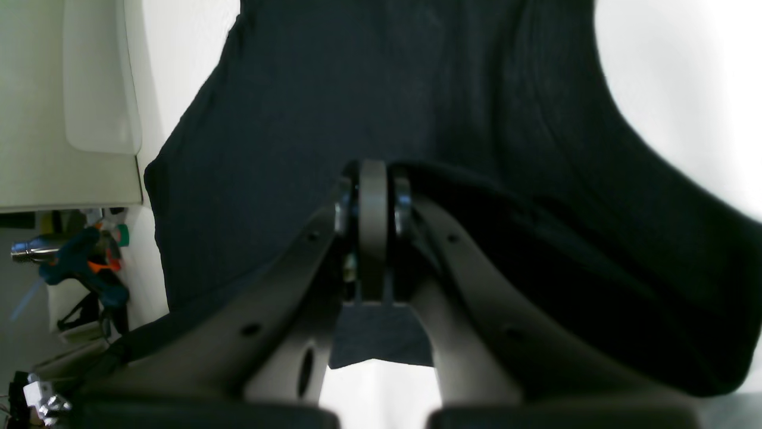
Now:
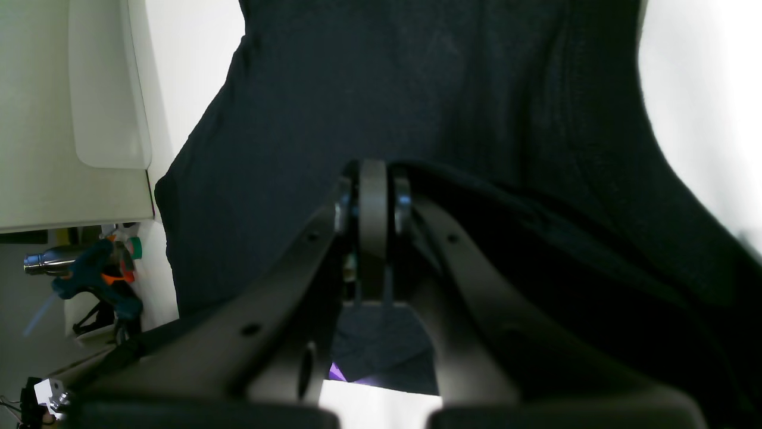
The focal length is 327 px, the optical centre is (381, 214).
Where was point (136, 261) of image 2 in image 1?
[122, 249]
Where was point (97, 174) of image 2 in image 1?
[86, 158]
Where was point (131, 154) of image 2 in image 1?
[120, 140]
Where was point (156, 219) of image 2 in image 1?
[144, 204]
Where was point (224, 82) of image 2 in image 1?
[217, 61]
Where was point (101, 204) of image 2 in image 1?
[90, 188]
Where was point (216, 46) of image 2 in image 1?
[210, 25]
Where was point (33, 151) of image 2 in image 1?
[21, 132]
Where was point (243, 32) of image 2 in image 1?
[238, 11]
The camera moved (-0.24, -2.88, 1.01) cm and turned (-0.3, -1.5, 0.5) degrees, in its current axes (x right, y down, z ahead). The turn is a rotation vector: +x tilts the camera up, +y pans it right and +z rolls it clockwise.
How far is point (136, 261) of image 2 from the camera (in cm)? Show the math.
In image 1: (122, 249)
Lens distortion: small
Corrected for the turn = (122, 249) rotated by (0.3, 1.5, -0.5) degrees = (136, 249)
Disparity in y = 249 − 261 = -12 px
Pixels from centre = 249 − 214 = 35 px
Depth = (focal length × move down − pixels from centre × move ahead) / disparity = (327 × (-2.88) − 35 × 1.01) / (-12) = (-941.76 − 35.35) / (-12) = -977.11 / (-12) = 81.4 cm
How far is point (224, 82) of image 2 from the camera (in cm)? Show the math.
In image 1: (217, 61)
Lens distortion: small
Corrected for the turn = (217, 61) rotated by (0.3, 1.5, -0.5) degrees = (226, 62)
Disparity in y = 62 − 82 = -20 px
Pixels from centre = 62 − 214 = -152 px
Depth = (focal length × move down − pixels from centre × move ahead) / disparity = (327 × (-2.88) − (-152) × 1.01) / (-20) = (-941.76 − (-153.52)) / (-20) = -788.24 / (-20) = 39.4 cm
